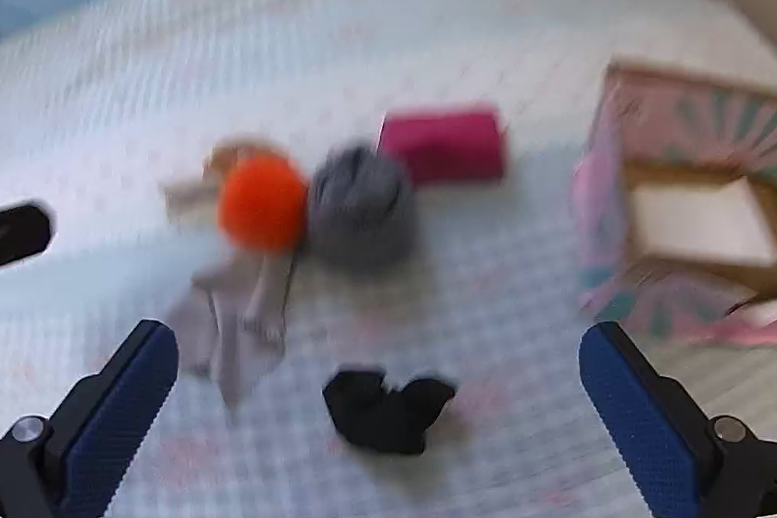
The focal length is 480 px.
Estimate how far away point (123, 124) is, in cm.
48.6
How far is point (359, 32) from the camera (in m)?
0.533
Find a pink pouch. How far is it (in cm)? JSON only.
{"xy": [437, 145], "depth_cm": 35.9}
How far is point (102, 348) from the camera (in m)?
0.319
